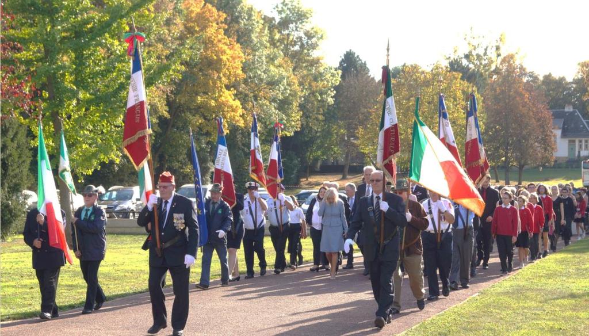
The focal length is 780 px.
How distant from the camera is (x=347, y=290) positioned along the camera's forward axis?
13969 millimetres

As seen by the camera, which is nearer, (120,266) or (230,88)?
(120,266)

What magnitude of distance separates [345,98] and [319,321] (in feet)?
226

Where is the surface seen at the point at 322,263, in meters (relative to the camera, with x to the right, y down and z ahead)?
(0.65, 2.17, 17.80)

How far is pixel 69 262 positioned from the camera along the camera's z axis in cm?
1118

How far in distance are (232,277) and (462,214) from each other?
189 inches

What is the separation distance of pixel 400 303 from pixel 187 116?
1421 inches

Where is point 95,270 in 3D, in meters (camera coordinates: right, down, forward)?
(-3.00, 1.55, 11.76)

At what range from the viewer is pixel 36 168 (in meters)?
43.4

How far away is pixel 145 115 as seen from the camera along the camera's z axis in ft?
35.6

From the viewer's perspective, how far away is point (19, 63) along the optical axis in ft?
81.1

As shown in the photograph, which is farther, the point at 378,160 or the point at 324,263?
the point at 324,263

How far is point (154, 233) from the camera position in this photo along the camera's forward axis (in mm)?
9812

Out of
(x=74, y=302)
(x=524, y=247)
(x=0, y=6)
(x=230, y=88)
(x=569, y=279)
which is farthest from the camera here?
(x=230, y=88)

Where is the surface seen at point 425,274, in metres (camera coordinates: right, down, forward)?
(2.66, 2.17, 15.87)

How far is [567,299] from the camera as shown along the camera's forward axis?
40.7 feet

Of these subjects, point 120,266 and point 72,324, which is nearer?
point 72,324

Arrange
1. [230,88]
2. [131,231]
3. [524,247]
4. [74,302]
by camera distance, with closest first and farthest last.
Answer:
1. [74,302]
2. [524,247]
3. [131,231]
4. [230,88]

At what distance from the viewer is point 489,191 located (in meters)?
17.7

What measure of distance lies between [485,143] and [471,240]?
183 ft

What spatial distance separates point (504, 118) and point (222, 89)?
103ft

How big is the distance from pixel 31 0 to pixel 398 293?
57.9 feet

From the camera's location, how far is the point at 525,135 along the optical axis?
68.1m
